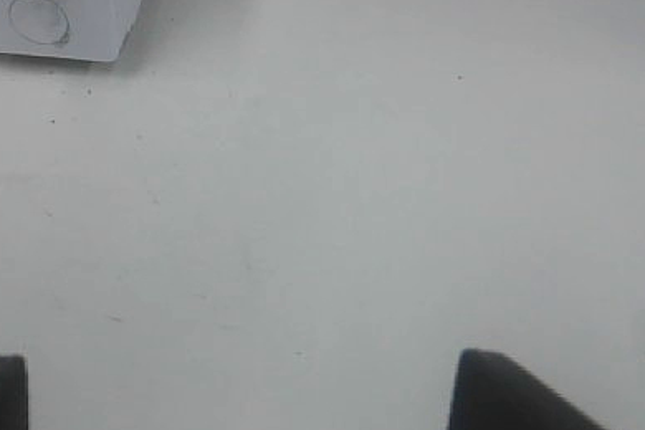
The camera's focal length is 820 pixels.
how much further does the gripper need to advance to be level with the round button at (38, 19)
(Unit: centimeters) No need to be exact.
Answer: Roughly 41 centimeters.
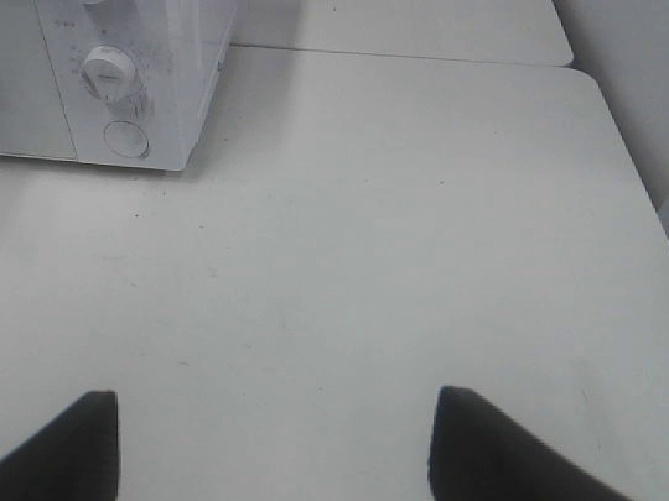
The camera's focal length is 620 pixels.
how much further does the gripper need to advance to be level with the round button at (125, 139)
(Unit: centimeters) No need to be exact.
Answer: Roughly 42 centimeters.
